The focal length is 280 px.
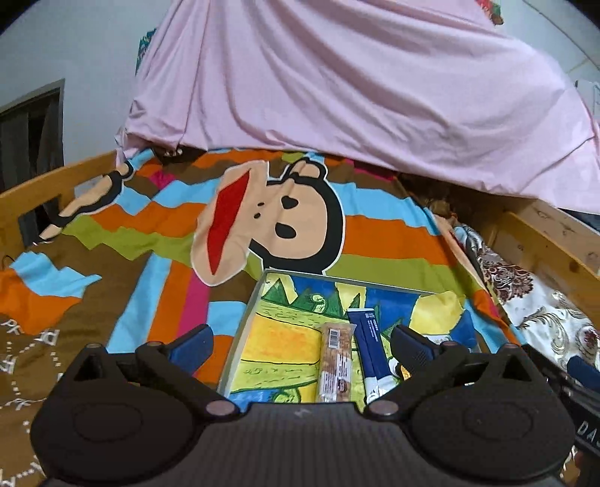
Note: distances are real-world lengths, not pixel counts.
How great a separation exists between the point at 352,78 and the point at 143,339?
2.362 feet

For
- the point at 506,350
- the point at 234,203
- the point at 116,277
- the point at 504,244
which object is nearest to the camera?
the point at 506,350

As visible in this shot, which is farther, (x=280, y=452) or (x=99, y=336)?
(x=99, y=336)

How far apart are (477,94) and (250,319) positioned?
2.364 ft

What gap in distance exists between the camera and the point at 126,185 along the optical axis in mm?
571

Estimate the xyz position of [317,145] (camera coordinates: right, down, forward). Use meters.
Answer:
(0.036, -0.284, 0.644)

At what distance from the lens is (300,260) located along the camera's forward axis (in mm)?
510

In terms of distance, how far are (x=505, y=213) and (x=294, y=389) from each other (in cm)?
71.0

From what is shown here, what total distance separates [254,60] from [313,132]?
0.310 m

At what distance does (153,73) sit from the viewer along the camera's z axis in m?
0.602

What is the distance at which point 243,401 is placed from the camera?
0.303 m

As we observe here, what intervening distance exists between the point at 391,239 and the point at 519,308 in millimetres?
310

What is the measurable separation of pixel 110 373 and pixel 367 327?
386mm

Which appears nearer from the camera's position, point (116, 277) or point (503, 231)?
point (116, 277)

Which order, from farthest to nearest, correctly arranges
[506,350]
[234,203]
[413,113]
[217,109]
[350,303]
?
[217,109]
[413,113]
[234,203]
[350,303]
[506,350]

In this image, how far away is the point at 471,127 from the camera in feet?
1.724

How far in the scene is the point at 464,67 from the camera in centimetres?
48.7

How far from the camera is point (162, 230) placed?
46.4 centimetres

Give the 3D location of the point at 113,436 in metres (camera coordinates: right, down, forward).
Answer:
(-0.041, 0.038, 0.040)

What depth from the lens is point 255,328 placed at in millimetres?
400

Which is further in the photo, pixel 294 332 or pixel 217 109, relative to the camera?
pixel 217 109

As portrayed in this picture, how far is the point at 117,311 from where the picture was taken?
0.303m

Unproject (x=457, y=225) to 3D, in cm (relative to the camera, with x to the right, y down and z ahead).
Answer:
(40.1, -9.1, 63.7)
